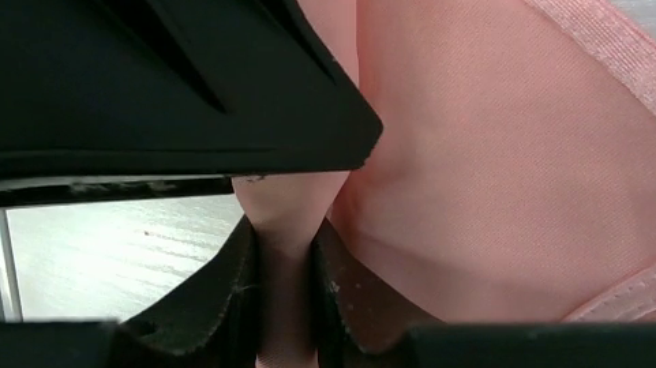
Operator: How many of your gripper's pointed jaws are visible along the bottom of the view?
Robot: Two jaws.
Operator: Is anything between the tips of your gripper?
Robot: Yes, there is.
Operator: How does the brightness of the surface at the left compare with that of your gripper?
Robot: The surface at the left is bright and shiny, while the gripper is very dark.
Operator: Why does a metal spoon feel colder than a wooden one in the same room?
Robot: Metal conducts heat away from your hand faster than wood does.
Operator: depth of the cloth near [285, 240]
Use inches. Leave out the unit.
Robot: 5.0
